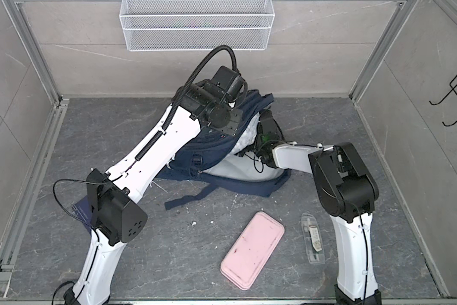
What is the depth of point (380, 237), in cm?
89.0
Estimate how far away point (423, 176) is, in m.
0.945
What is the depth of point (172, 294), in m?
0.791
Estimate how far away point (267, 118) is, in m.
0.847
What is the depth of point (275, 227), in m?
0.875
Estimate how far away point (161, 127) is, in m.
0.544
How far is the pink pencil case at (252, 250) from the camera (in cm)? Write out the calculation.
Physical size ≈ 21.0 cm
Opposite edges: (231, 282), (273, 217)
Apparent size = √((273 - 231)² + (282 - 217)²) = 77 px
Focal length ≈ 310 px
Distance = focal length · physical size / apparent size = 310 · 21.0 / 77 = 84.5 cm
